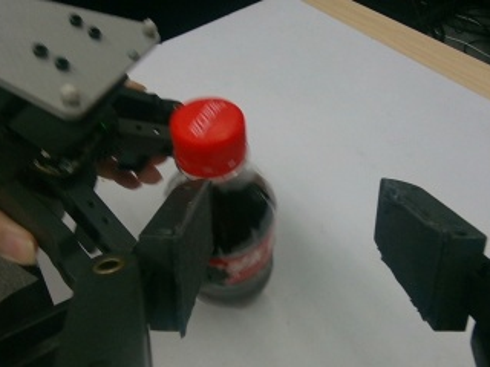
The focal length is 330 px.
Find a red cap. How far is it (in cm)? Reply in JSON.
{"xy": [209, 138], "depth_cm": 12.6}
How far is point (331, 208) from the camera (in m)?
0.316
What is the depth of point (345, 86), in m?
0.422
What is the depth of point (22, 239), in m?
0.144
